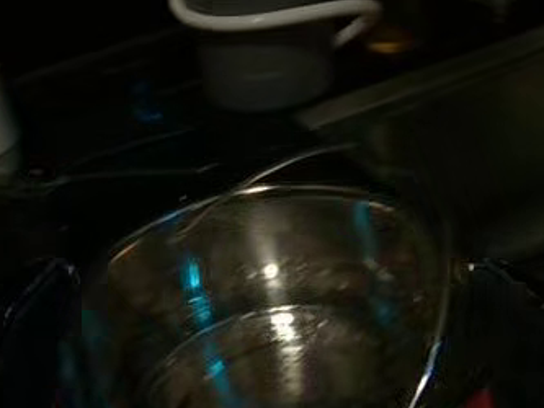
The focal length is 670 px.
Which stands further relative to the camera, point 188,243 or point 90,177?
point 90,177

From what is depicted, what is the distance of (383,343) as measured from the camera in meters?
0.265

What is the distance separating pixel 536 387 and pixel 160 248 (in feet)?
0.672

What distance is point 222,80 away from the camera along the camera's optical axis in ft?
1.751

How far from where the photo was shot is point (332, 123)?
53.4 cm

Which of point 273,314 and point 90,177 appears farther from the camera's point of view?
point 90,177

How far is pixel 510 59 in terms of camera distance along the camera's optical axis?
58.6 cm

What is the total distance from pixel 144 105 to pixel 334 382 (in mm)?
381

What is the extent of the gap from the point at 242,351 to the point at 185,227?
0.190 ft

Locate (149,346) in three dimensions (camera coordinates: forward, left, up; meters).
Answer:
(0.271, 0.051, -0.059)

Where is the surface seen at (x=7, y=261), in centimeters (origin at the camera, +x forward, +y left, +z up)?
(42.2, 17.5, -3.8)

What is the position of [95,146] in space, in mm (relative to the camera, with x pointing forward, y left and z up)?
(534, 146, 48)

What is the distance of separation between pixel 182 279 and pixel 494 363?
0.197 m

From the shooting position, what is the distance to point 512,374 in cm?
9.3

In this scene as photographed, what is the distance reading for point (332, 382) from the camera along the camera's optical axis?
0.879ft

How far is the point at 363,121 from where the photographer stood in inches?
21.29

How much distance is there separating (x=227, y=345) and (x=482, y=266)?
7.47 inches

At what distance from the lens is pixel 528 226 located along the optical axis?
657mm

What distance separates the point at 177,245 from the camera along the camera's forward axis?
27.9 centimetres

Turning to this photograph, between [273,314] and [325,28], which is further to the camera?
[325,28]
